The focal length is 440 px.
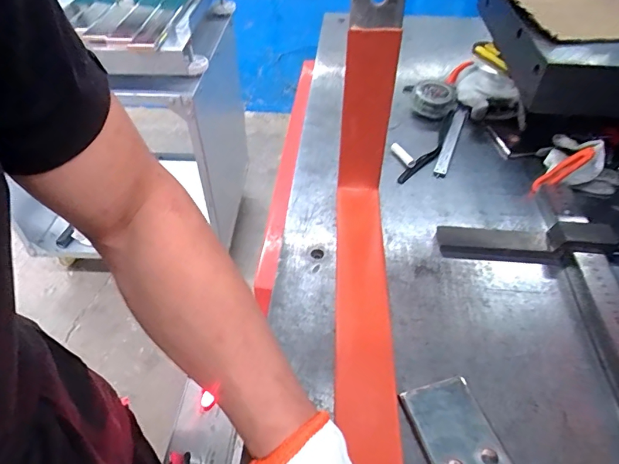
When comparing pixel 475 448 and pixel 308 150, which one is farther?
pixel 308 150

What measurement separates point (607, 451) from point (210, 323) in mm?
315

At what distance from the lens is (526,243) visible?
18.92 inches

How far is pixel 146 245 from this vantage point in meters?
0.29

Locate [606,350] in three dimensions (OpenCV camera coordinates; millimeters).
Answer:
(259, 103, 384)

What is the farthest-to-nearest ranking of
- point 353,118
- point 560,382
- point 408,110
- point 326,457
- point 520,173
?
point 408,110 > point 520,173 > point 353,118 > point 560,382 > point 326,457

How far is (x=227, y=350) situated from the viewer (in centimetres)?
28.7

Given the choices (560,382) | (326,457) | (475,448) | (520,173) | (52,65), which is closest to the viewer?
(52,65)

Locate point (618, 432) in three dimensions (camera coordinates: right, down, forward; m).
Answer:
(0.241, 0.156, 0.344)

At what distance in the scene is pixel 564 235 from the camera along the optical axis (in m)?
0.47

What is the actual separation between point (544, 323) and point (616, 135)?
1.169 ft

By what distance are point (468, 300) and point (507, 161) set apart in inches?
9.87

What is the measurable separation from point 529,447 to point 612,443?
64 mm

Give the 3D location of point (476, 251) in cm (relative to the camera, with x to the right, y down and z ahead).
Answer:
(18.1, 2.1, 47.8)

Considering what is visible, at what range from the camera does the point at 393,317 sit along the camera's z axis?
1.389 feet

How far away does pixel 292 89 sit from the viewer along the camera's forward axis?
249.8 centimetres

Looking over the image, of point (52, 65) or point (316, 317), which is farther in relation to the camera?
point (316, 317)

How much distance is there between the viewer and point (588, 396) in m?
0.37

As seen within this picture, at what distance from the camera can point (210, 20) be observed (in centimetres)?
137.8

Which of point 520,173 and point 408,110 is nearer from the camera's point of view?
point 520,173

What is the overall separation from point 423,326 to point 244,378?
7.95 inches

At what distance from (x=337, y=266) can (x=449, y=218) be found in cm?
15.2

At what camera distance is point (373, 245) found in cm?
48.8
